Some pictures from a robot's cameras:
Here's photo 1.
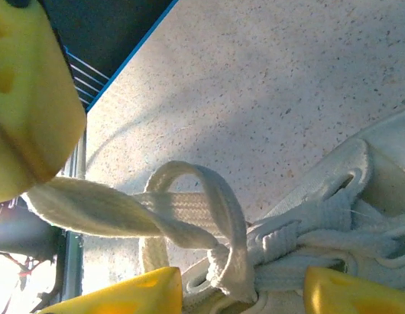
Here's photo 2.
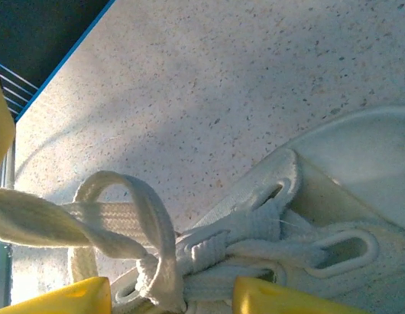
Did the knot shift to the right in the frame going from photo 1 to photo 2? no
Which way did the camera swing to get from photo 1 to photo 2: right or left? right
